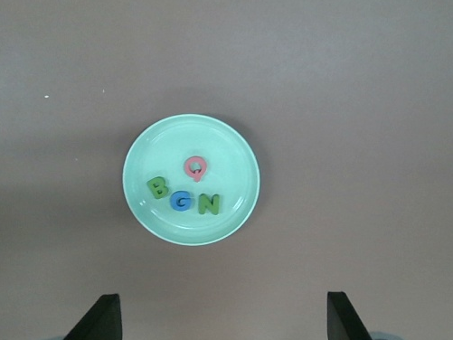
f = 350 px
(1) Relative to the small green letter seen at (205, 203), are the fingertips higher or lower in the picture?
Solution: lower
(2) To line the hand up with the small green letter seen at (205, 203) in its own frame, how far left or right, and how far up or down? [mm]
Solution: left 49 mm, down 33 mm
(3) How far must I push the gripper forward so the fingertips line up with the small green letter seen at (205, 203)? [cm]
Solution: 37.1 cm
